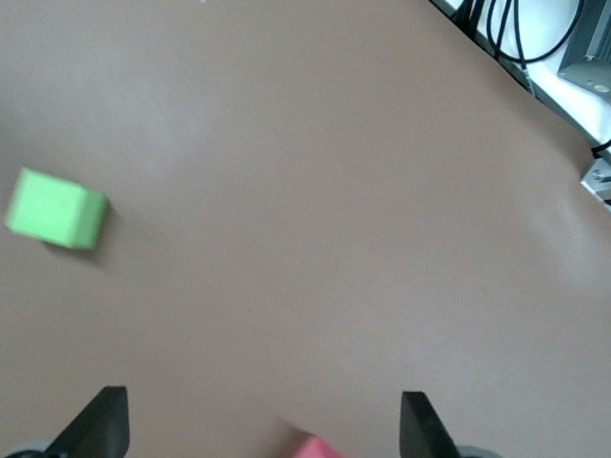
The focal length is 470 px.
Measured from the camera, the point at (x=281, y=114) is 53.0 cm away.
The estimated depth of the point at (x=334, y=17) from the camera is 54.3 cm.
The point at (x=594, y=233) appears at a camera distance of 56.6 cm.
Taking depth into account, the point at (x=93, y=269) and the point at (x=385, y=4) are 45.1 cm apart.
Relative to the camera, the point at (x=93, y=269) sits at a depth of 49.8 cm.
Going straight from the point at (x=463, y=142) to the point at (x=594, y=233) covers 19.7 cm.
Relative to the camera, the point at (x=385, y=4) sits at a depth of 55.1 cm.
